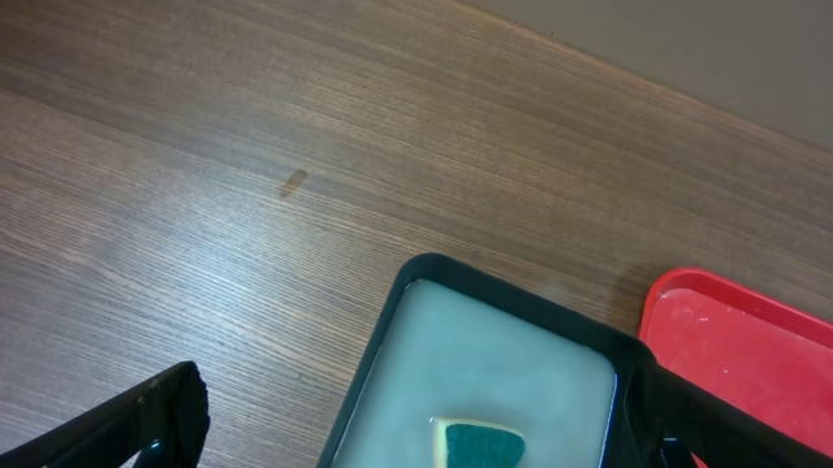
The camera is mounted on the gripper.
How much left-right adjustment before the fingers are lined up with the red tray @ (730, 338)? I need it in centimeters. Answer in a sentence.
Measured left/right from the fingertips, the red tray @ (730, 338) sits 25.2 centimeters to the right.

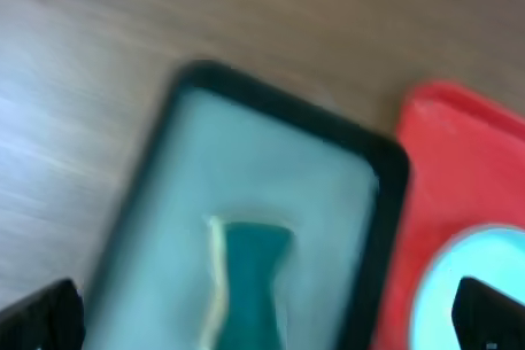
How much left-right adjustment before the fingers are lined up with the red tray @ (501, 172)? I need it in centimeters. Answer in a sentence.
Measured left/right from the fingertips, the red tray @ (501, 172) sits 22.3 centimeters to the right.

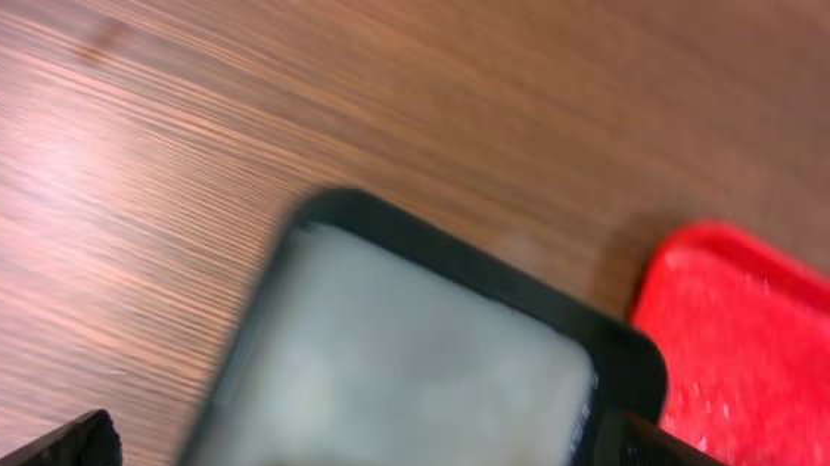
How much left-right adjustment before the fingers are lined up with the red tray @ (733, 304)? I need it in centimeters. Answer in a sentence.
Measured left/right from the fingertips, the red tray @ (733, 304) sits 22.0 centimeters to the right.

